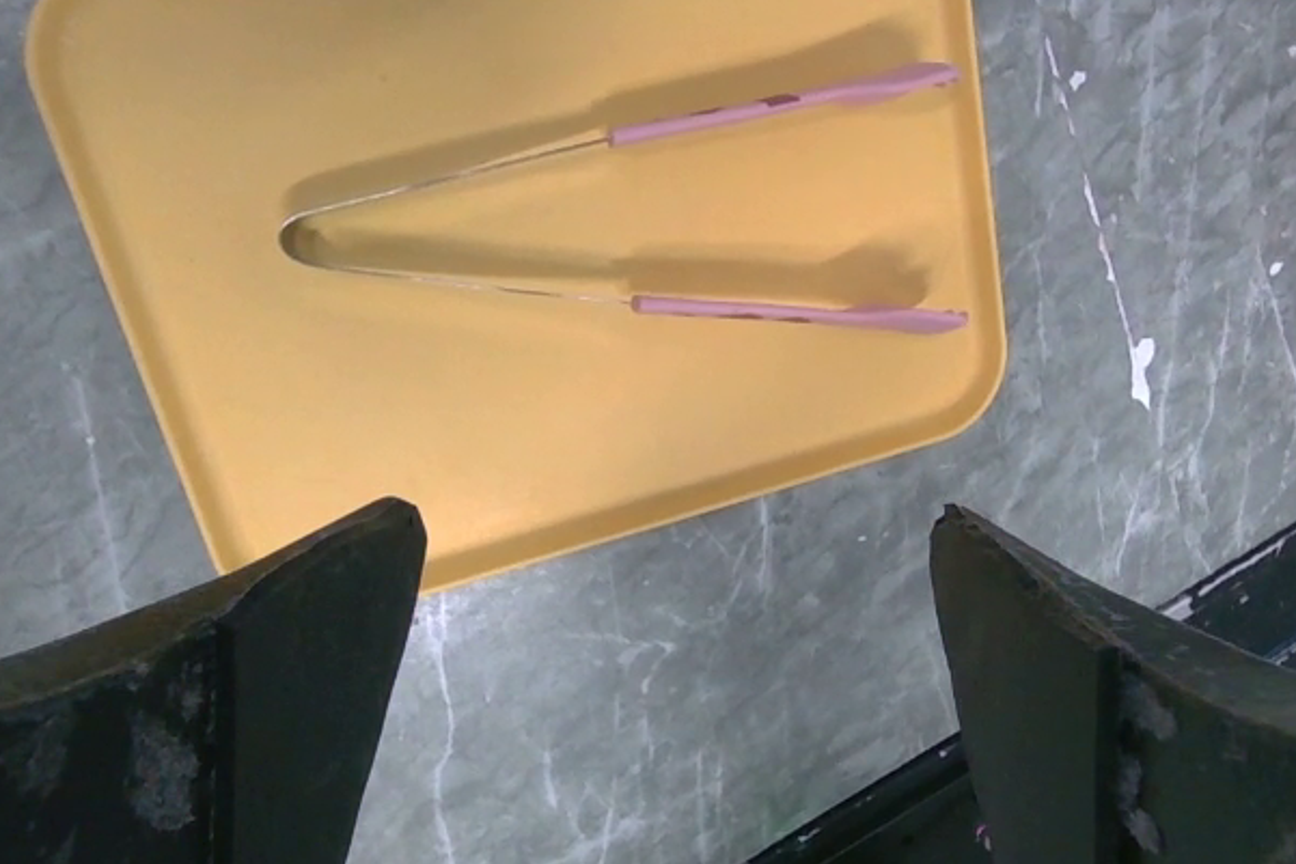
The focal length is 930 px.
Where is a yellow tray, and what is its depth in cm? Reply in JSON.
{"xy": [434, 35], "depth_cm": 30.5}
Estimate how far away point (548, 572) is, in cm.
36.2
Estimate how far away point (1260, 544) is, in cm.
46.9
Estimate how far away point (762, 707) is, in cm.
40.6
